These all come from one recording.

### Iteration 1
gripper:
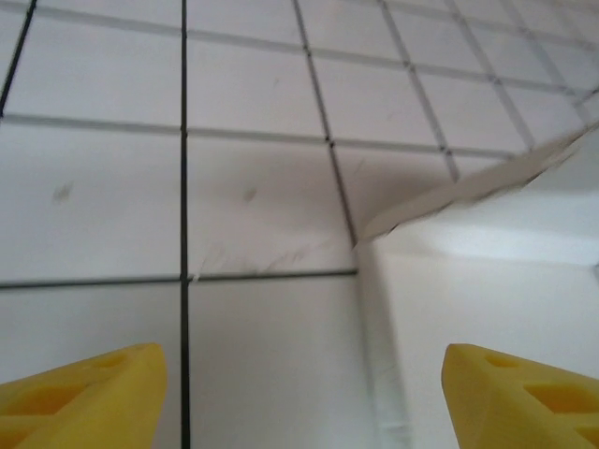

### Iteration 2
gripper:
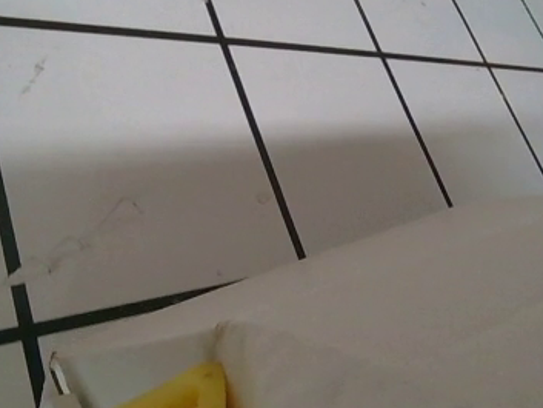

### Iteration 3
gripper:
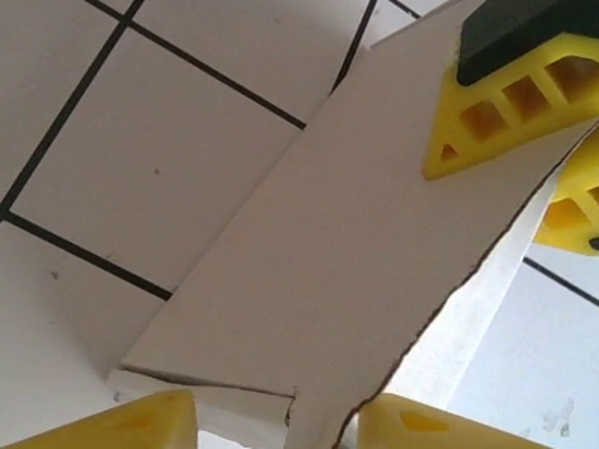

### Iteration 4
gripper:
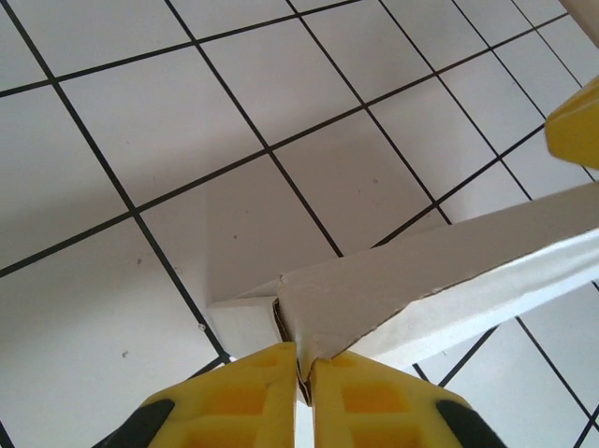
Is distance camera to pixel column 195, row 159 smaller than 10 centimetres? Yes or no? no
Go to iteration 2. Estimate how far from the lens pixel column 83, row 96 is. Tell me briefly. It's roughly 19.6 centimetres from the lens.
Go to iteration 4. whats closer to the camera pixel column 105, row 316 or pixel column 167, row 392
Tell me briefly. pixel column 167, row 392
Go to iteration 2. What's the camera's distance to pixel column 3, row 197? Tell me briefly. Its depth is about 16.7 centimetres.
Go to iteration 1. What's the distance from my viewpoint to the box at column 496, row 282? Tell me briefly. It's roughly 24.1 centimetres from the lens.
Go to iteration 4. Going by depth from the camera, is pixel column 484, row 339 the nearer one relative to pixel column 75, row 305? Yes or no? no
